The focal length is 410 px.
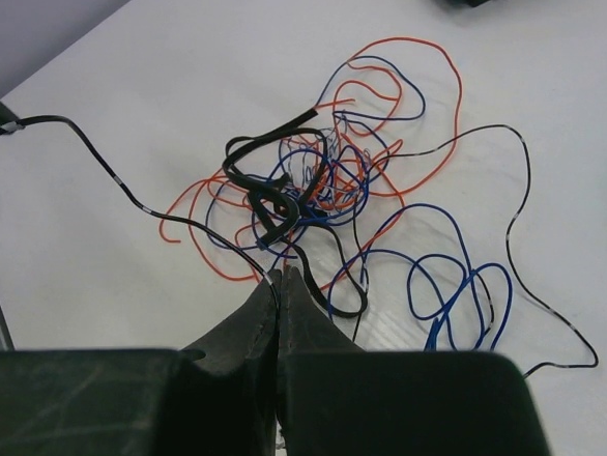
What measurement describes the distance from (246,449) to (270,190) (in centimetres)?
19.4

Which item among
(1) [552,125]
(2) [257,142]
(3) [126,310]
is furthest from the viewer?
(2) [257,142]

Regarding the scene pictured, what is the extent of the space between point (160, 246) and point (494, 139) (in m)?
0.264

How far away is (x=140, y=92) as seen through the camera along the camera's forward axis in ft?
1.462

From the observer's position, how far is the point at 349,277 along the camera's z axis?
0.867ft

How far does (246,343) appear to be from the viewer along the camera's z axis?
0.082 metres

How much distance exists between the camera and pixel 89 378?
3.2cm

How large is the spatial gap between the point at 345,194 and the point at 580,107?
0.173m

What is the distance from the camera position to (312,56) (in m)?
0.391

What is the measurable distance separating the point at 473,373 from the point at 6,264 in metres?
0.442

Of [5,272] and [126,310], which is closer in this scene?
[126,310]

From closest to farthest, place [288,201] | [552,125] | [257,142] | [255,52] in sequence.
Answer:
[288,201], [552,125], [257,142], [255,52]

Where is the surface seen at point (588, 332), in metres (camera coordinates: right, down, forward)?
(0.149, 0.054, 0.214)

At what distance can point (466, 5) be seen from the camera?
366 millimetres

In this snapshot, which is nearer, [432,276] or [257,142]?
[432,276]

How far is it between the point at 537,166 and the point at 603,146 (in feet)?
0.137

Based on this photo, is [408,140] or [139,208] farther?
[139,208]

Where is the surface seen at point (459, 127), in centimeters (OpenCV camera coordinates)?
(11.5, -7.4, 30.1)

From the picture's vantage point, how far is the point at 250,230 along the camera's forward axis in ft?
1.012

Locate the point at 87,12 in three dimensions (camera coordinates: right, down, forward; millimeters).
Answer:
(-307, -306, 569)

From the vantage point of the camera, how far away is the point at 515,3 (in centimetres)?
35.0

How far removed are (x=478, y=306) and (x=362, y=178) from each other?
4.20 inches

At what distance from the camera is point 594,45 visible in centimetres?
30.4
